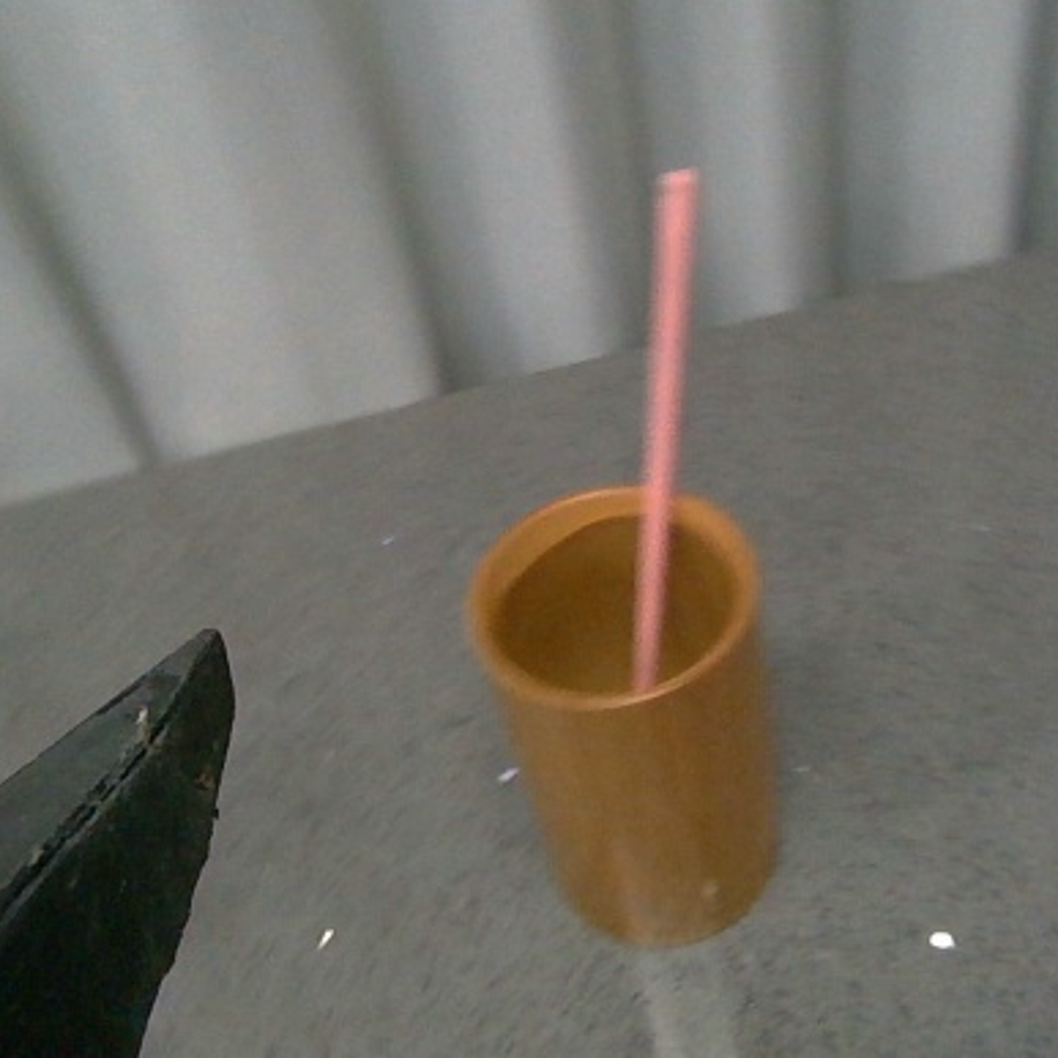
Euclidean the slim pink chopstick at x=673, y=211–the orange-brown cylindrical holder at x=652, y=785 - 15.1 centimeters
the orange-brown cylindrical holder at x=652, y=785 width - 7.3 centimeters
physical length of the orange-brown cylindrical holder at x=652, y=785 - 14.5 centimeters
